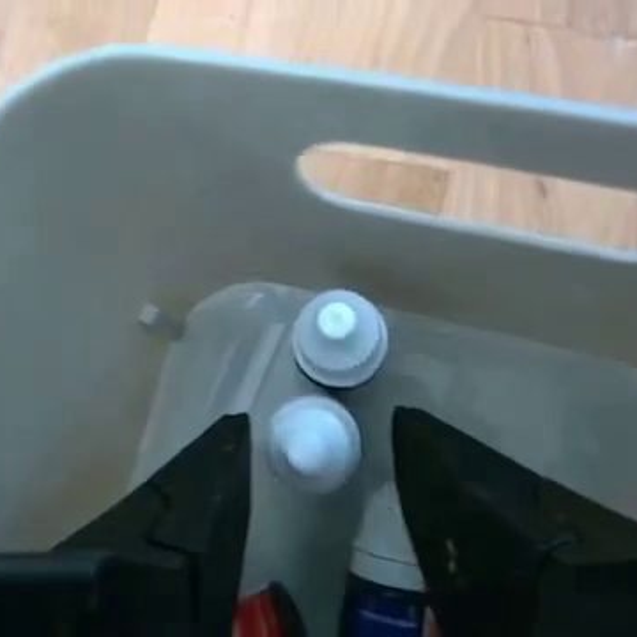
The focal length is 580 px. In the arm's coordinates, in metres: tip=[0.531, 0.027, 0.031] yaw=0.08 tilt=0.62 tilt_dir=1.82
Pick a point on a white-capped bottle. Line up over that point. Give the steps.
White-capped bottle: at (314, 439)
Going straight down, the gripper lands at: (317, 424)
Offset right in the image ≈ 0.000 m
Offset up in the image ≈ -0.003 m
Image right, in the arm's axes = (cos(yaw), sin(yaw)) = (cos(0.08), sin(0.08)) = (0.997, 0.080)
Image up, in the arm's axes = (-sin(yaw), cos(yaw)) = (-0.080, 0.997)
Move = offset right × image right + offset up × image up = 0.000 × (0.997, 0.080) + (-0.003) × (-0.080, 0.997) = (0.000, -0.003) m
Goal = tip + move = (0.531, 0.027) + (0.000, -0.003) = (0.531, 0.024) m
Distance to move = √(0.000² + (-0.003)²) = 0.003 m
Already lined up (within 0.02 m)? 0.003 < 0.02, so yes
